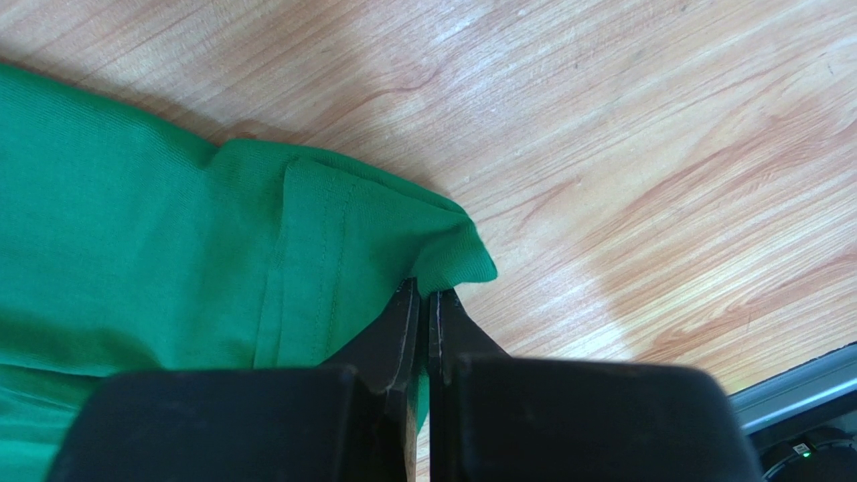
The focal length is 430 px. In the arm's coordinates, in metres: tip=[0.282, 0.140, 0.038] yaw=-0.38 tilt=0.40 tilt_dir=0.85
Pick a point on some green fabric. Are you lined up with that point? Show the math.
Green fabric: at (201, 256)
Going straight down, the gripper lands at: (415, 265)
Offset right in the picture: about -0.078 m
Offset up in the picture: about 0.007 m
Picture right, in the arm's axes = (cos(yaw), sin(yaw)) = (cos(-0.38), sin(-0.38)) = (0.929, -0.371)
Picture up, in the arm's axes = (-sin(yaw), cos(yaw)) = (0.371, 0.929)
Move = offset right * picture right + offset up * picture up = -0.078 * (0.929, -0.371) + 0.007 * (0.371, 0.929) = (-0.070, 0.035) m
Goal = tip + move = (0.282, 0.140) + (-0.070, 0.035) = (0.212, 0.175) m
Length of the move = sqrt((-0.070)^2 + 0.035^2) = 0.078 m
Lined up (within 0.02 m)? 0.078 >= 0.02, so no
